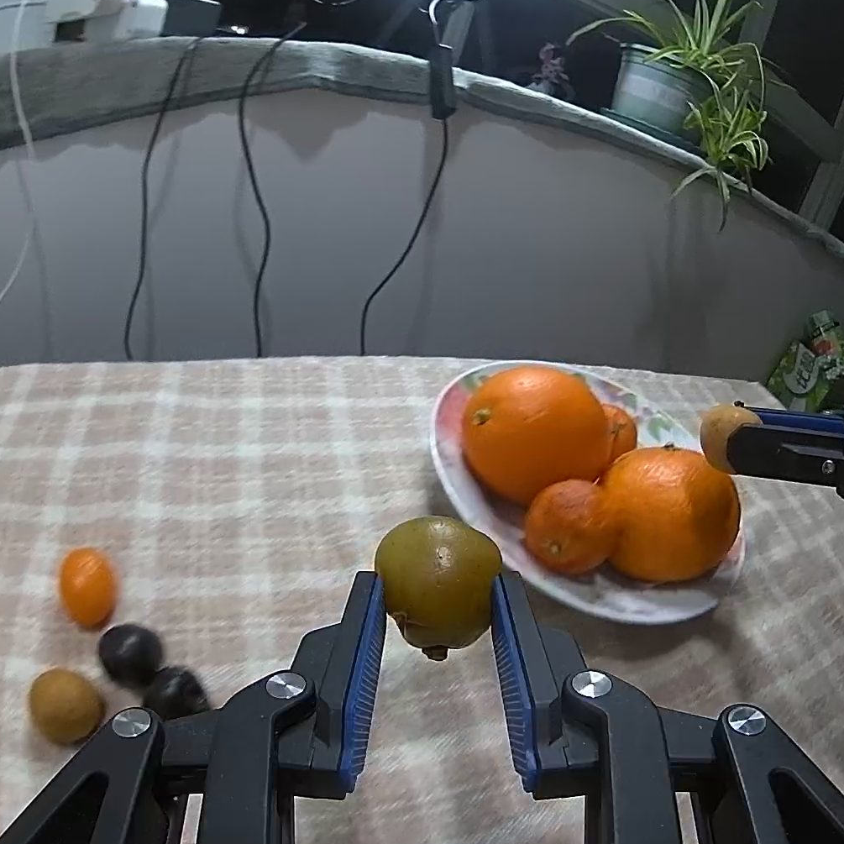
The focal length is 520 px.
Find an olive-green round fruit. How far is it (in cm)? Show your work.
Pixel: (437, 568)
Endpoints: (405, 522), (479, 635)
Size in pixels = √((479 - 405)² + (635 - 522)²) = 135 px
Real size ≈ 3.3 cm
Distance from the camera = focal length · real size / size in pixels = 520 · 3.3 / 135 = 12.7 cm
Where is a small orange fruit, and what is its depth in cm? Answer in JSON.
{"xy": [572, 526], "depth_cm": 19.6}
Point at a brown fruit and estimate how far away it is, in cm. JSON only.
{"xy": [721, 421], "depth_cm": 17.1}
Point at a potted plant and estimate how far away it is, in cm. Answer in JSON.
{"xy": [689, 56], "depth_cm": 40.6}
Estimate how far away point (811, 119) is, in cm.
117.5
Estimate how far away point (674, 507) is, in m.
0.200
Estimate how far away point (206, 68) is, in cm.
28.7
